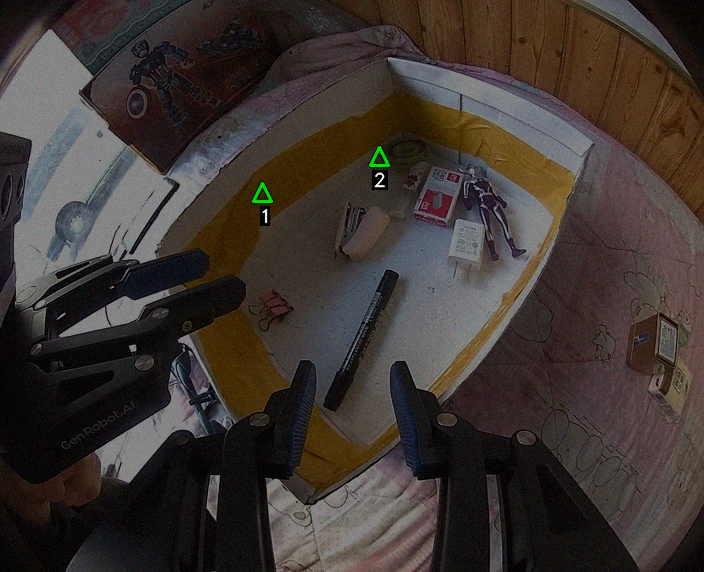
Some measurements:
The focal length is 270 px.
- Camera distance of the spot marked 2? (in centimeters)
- 30.6 cm
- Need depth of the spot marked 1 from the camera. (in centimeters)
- 23.2 cm
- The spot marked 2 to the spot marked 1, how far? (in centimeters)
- 16.0 cm
